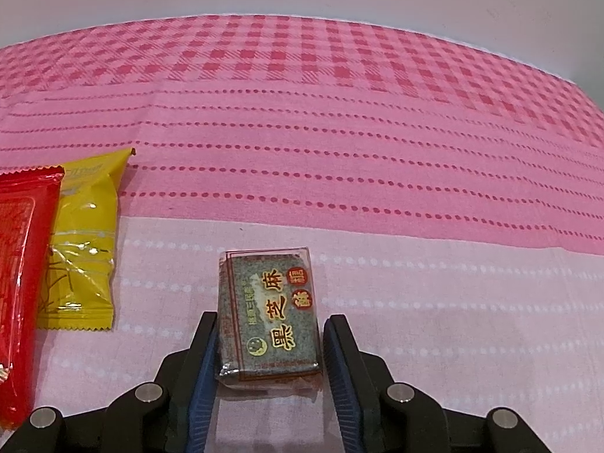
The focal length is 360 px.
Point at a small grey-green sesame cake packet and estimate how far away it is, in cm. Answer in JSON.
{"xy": [269, 328], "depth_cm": 10.6}
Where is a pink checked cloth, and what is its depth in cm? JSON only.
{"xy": [495, 244], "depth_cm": 15.5}
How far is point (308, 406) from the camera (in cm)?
11.2
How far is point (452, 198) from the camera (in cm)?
17.4
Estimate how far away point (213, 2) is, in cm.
33.8
